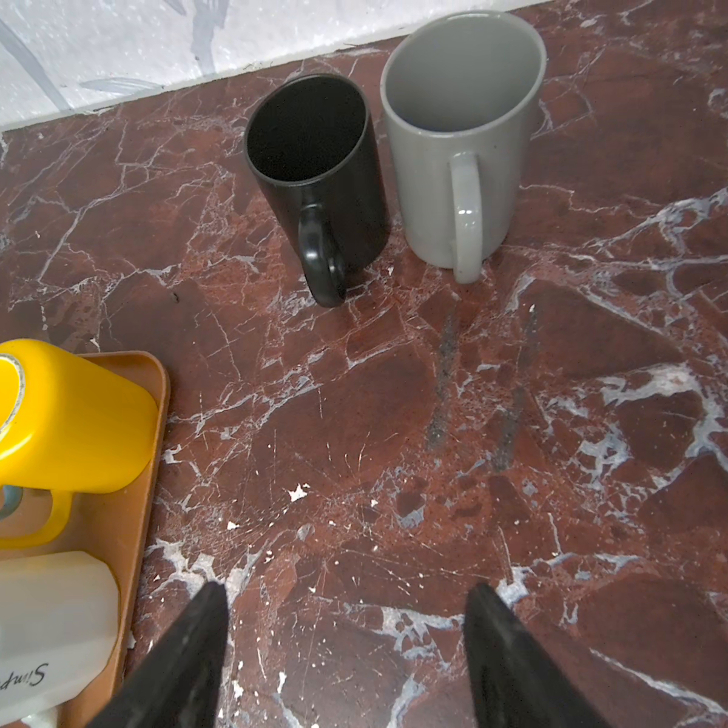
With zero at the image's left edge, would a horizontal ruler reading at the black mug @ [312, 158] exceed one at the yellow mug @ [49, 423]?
yes
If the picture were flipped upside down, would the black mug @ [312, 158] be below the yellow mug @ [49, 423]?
yes
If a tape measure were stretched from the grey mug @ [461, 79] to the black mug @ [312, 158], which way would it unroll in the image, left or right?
left
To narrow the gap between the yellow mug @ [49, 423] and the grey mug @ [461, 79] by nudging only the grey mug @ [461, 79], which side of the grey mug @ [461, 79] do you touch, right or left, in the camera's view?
right
